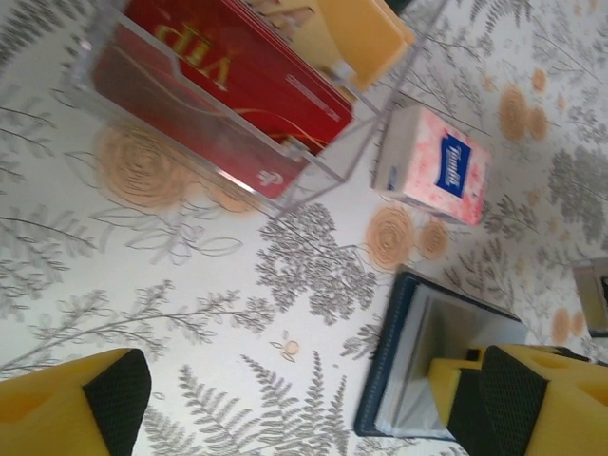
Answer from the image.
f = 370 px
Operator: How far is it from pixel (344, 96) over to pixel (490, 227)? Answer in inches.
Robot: My estimate is 8.0in.
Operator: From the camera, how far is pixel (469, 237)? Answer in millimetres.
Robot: Depth: 280mm.
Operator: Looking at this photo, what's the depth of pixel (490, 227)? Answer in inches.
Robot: The depth is 11.6in.
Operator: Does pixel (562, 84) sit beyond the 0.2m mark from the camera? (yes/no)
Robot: yes
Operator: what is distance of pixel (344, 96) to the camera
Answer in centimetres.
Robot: That's 14.8cm.
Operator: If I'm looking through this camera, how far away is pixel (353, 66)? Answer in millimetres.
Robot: Close to 154mm.
